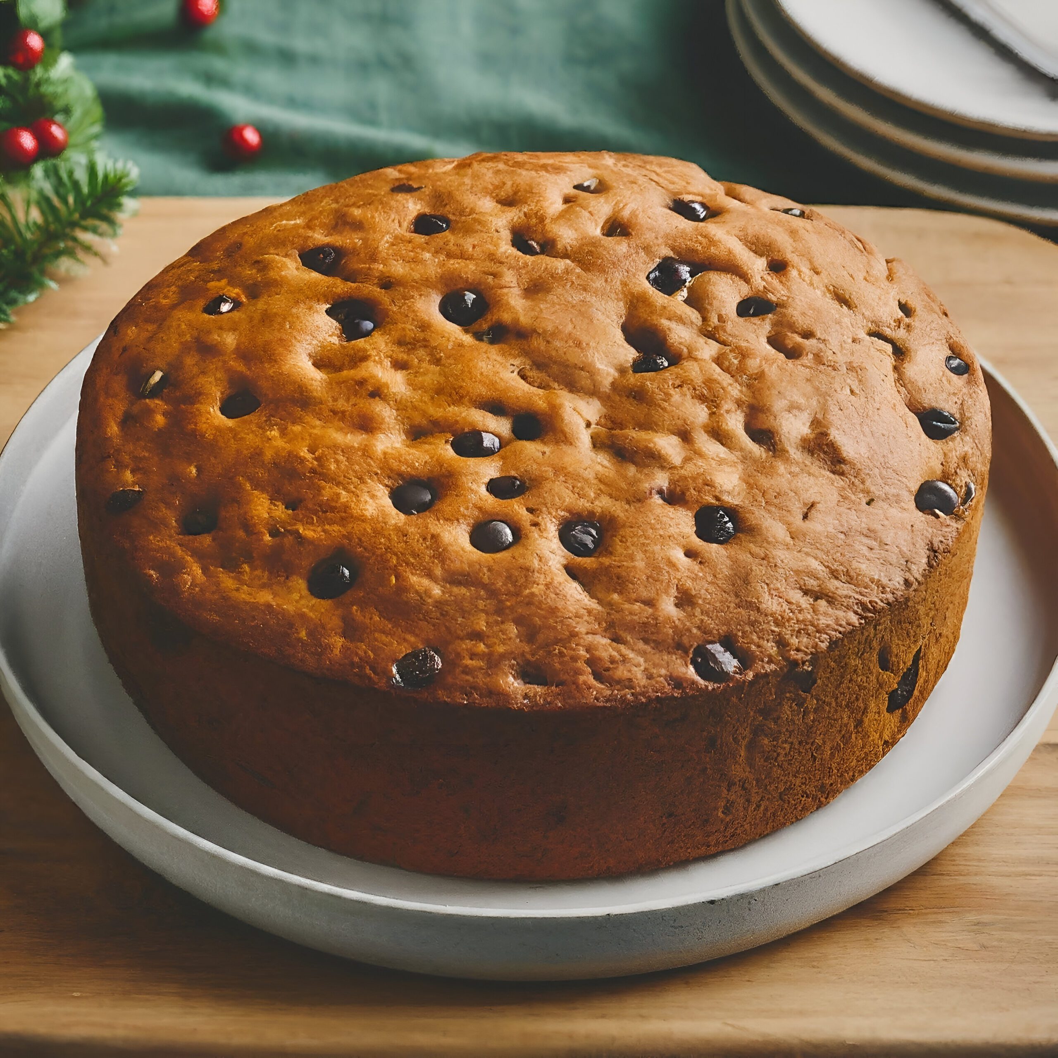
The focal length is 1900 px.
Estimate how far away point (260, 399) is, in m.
0.45
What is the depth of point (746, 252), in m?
0.49
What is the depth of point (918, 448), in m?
0.45
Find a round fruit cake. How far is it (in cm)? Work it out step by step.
Location: (534, 509)
Edges: (84, 522), (979, 503)
Apparent size = √((979 - 84)² + (522 - 503)²) = 895 px
Physical size ≈ 20.5 cm
Distance from the camera = focal length × physical size / apparent size = 1900 × 20.5 / 895 = 43.5 cm
